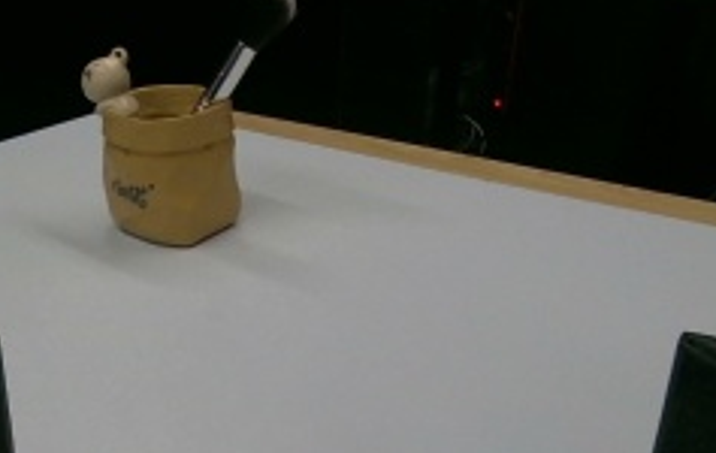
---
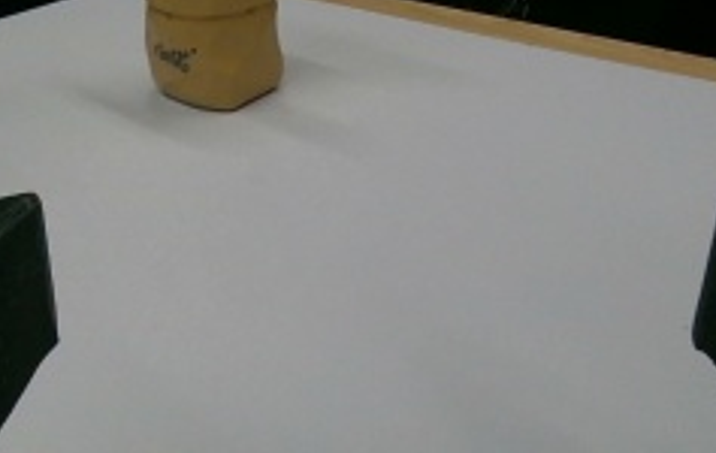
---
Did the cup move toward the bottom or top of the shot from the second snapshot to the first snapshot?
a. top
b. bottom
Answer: b
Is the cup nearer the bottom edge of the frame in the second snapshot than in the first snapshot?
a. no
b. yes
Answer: a
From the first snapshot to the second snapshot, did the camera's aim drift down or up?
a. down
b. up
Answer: a
